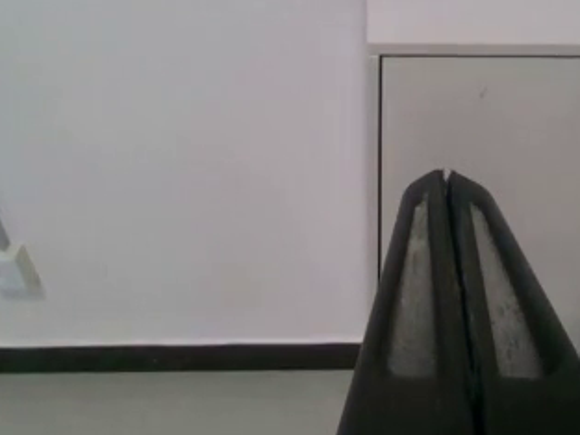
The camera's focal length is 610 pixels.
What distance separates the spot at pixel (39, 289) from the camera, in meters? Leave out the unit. 0.981
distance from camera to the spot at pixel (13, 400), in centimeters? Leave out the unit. 107.1
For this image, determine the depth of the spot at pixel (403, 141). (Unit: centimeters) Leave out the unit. 45.7
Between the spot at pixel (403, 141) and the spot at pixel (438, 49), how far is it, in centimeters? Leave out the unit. 7.8
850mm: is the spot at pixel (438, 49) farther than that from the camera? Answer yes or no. No.
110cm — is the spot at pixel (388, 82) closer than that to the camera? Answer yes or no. Yes.
